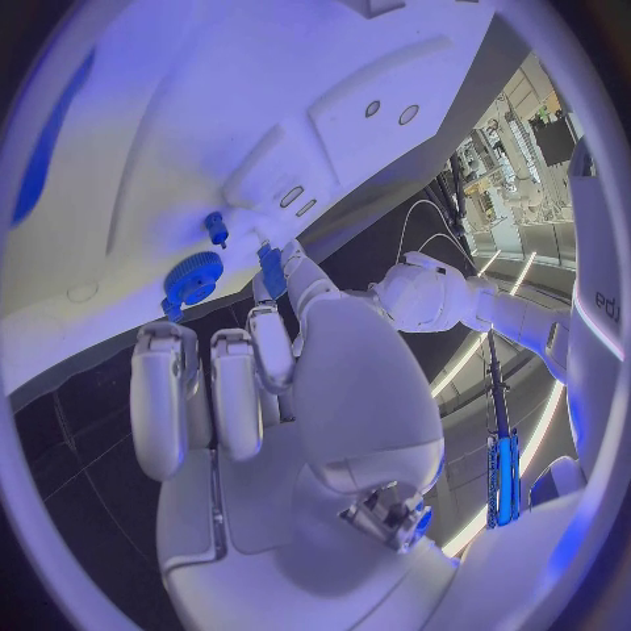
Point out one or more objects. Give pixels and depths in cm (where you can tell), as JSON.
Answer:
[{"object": "small blue peg", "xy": [272, 272]}, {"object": "gear", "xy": [195, 279], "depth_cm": 14.1}]

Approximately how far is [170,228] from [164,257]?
0.028m

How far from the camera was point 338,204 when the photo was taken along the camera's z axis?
0.243m

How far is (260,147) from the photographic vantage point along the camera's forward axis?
84mm

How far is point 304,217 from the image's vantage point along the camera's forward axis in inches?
7.93

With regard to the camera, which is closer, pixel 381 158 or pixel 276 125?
pixel 276 125

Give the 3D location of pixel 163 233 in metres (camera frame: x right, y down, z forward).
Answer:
(-0.095, -0.043, 0.087)

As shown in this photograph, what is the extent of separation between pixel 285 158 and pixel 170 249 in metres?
0.099

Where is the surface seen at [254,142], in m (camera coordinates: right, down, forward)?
(-0.031, -0.078, 0.079)

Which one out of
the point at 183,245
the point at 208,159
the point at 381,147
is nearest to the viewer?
the point at 208,159

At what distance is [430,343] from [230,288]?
128.8cm

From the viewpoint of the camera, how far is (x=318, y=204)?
19.4cm

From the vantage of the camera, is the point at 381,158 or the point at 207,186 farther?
the point at 381,158

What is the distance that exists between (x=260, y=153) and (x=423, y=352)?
132.9 centimetres

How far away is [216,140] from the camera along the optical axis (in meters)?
0.063

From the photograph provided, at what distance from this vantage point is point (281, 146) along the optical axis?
8.8 centimetres

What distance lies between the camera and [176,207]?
0.080m

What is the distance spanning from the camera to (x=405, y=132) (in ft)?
0.420
